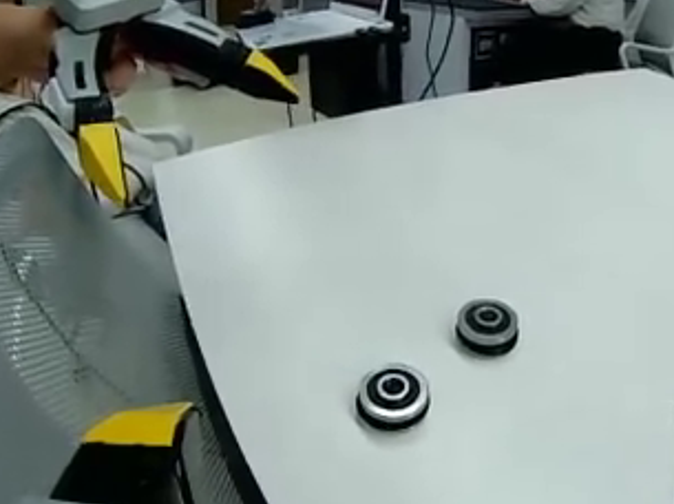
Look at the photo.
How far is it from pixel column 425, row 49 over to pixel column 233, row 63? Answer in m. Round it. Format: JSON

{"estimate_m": 2.21}

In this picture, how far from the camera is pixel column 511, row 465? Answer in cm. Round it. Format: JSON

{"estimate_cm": 23}

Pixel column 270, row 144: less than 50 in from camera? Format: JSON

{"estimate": true}

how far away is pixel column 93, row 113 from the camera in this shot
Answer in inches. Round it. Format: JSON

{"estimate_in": 11}

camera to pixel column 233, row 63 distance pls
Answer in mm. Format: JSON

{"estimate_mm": 278}

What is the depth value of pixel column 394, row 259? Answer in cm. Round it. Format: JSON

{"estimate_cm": 40}

